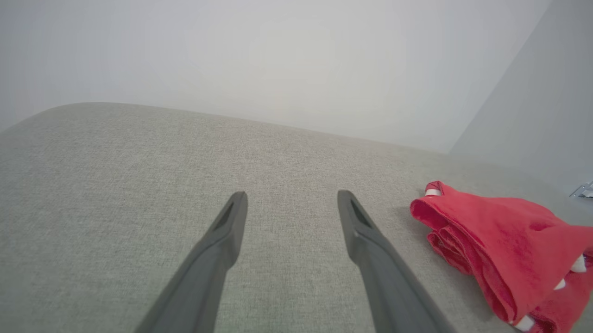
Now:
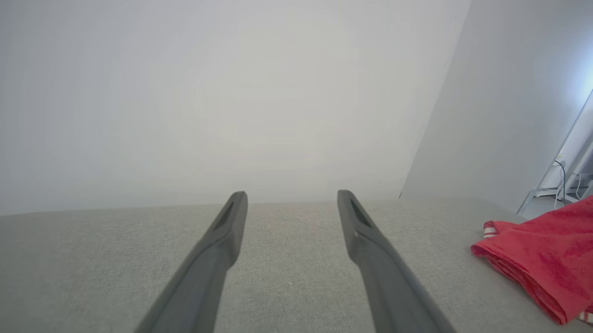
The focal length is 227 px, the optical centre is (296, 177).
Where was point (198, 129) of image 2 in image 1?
[269, 54]
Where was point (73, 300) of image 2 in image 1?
[190, 160]
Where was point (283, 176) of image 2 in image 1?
[336, 115]
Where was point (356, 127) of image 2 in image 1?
[420, 77]
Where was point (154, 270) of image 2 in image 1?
[246, 153]
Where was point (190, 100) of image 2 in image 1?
[267, 23]
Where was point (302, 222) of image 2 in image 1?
[360, 148]
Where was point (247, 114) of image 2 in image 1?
[317, 45]
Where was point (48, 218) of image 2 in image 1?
[151, 107]
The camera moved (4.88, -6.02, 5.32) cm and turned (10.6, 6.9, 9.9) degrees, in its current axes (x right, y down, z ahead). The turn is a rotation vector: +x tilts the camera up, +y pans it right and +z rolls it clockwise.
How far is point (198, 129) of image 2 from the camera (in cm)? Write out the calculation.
In image 1: (269, 54)
Lens distortion: small
With the camera's turn undone = (269, 54) rotated by (-10.6, -6.9, -9.9) degrees = (228, 110)
Shift in x = 228 - 198 = 30 px
Pixels from centre = 228 - 296 = -68 px
Depth = (focal length * move right - pixels from centre * move ahead) / shift = (227 * 4.88 - (-68) * 5.32) / 30 = (1107.76 - (-361.76)) / 30 = 1469.52 / 30 = 49.0 cm
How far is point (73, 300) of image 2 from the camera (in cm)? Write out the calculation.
In image 1: (190, 160)
Lens distortion: too large to triangulate
Depth by eye ~ 19.3 cm
